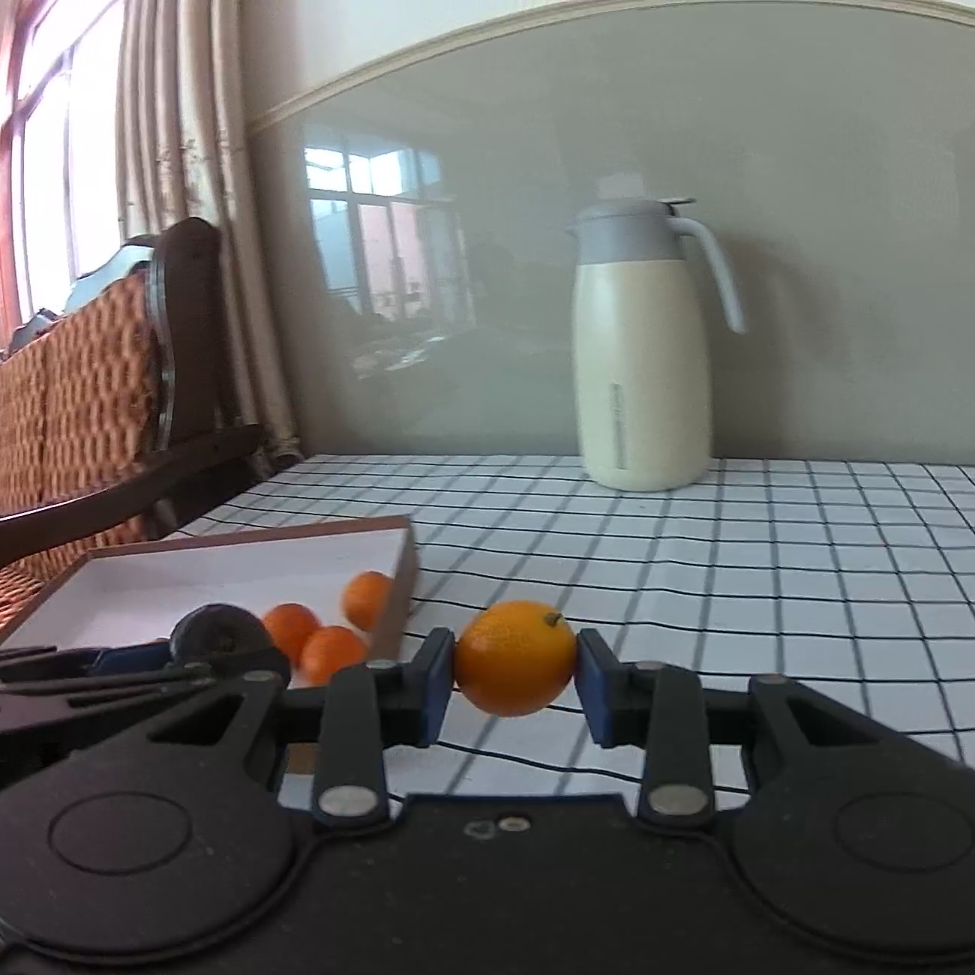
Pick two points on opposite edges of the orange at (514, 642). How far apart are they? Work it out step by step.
True size: about 2.9 cm
Opposite edges: (514, 601), (514, 717)
Size in pixels = 717 - 601 = 116 px
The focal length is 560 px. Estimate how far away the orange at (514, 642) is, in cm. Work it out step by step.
Depth = focal length * true size / size in pixels = 560 * 2.9 / 116 = 14.0 cm
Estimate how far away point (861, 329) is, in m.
0.504
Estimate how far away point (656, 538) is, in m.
0.436
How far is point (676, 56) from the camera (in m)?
0.457
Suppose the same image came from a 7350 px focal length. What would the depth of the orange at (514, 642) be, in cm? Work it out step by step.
Depth = focal length * true size / size in pixels = 7350 * 2.9 / 116 = 183.8 cm
